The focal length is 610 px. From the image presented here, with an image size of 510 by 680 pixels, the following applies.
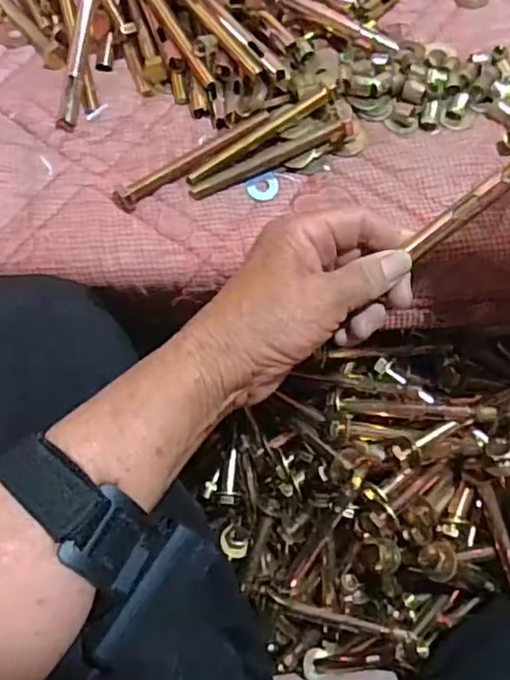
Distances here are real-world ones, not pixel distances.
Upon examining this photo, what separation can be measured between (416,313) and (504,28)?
215mm

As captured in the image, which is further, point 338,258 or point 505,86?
point 505,86

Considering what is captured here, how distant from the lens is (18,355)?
0.30 m

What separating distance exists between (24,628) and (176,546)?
0.08m

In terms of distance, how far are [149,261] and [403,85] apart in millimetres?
201

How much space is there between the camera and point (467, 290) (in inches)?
15.36

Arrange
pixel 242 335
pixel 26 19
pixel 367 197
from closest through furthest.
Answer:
pixel 242 335, pixel 367 197, pixel 26 19

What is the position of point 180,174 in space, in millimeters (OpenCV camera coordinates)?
(-46, -102, 376)

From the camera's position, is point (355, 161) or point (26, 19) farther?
point (26, 19)

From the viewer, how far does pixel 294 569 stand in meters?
0.48

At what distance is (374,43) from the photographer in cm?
40.1

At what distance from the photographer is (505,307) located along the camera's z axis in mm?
403

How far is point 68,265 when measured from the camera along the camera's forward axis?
36.1cm

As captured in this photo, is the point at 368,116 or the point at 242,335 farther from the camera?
the point at 368,116

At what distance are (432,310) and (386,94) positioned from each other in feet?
0.47

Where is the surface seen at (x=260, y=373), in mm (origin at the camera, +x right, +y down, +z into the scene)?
(3, 16, 296)

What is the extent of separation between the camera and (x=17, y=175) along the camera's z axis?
38.0 centimetres

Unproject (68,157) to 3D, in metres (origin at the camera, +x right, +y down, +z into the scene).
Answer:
(-0.118, -0.116, 0.387)

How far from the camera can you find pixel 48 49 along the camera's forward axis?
0.41 meters

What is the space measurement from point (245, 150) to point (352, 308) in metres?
0.14

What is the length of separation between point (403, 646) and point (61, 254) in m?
0.35

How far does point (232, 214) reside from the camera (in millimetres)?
372

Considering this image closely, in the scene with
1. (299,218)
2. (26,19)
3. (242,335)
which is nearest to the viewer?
(242,335)
